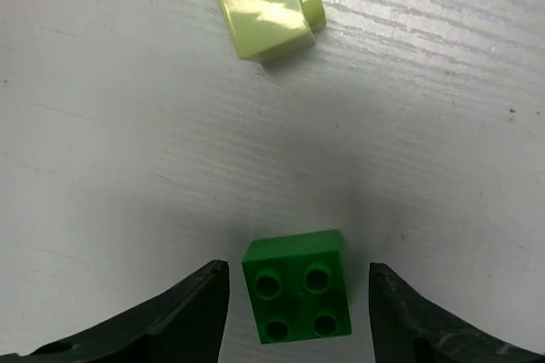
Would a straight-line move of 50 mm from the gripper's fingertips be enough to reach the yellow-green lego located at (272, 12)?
no
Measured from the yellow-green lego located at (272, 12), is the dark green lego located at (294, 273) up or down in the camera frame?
down
